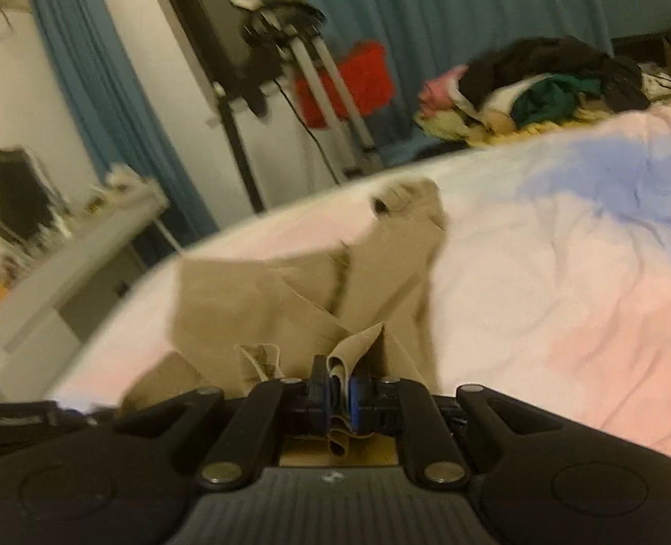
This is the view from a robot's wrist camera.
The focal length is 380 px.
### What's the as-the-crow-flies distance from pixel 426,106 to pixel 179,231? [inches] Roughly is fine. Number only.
52

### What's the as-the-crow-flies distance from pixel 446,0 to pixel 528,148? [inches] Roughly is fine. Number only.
44

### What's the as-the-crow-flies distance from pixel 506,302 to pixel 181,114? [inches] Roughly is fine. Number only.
71

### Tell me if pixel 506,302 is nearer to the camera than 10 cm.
no

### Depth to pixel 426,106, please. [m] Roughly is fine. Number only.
1.20

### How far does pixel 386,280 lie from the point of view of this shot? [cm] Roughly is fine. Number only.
31

